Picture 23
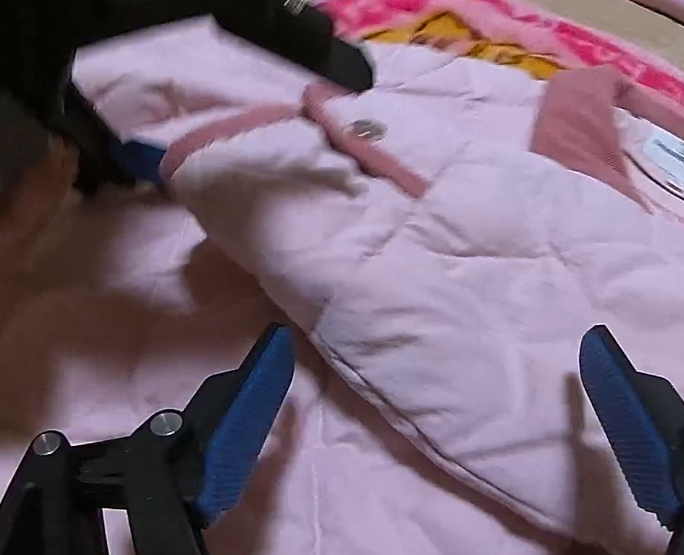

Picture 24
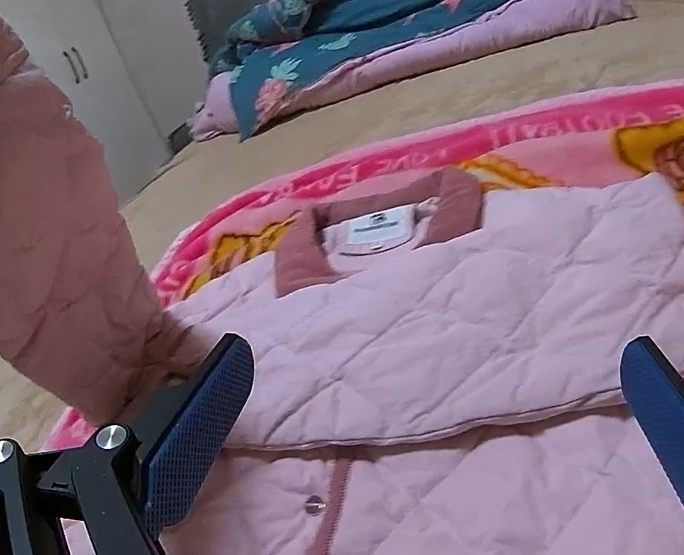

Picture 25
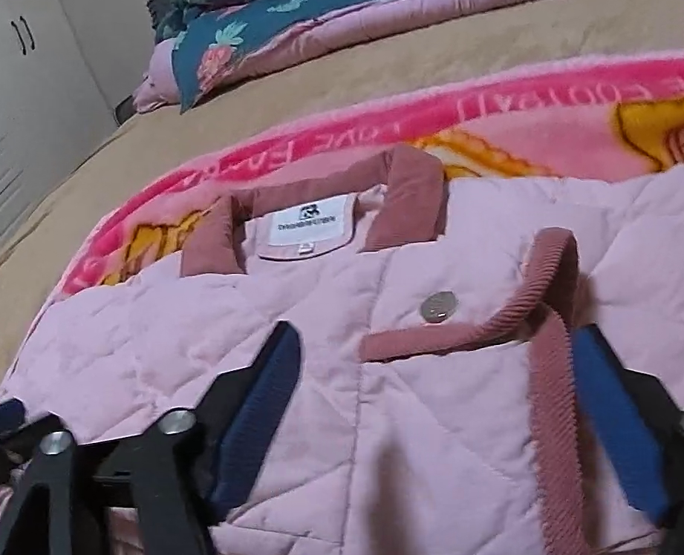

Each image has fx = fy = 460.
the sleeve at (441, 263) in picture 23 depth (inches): 6
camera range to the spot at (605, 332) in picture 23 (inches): 4
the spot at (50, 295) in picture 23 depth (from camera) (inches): 7
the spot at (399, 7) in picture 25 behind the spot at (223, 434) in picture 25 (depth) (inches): 34
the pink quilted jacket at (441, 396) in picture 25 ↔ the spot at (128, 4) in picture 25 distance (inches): 106
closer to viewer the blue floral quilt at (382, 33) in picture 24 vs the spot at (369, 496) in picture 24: spot at (369, 496) in picture 24
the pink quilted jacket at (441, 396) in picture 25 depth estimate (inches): 6
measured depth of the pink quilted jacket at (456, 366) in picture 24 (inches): 10
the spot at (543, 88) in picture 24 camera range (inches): 28
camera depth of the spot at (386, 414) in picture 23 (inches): 5
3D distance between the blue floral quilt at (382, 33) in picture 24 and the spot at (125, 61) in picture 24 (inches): 85
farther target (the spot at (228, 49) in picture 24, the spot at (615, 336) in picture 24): spot at (228, 49) in picture 24
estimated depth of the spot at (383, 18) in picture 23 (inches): 17
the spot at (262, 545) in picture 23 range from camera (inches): 5
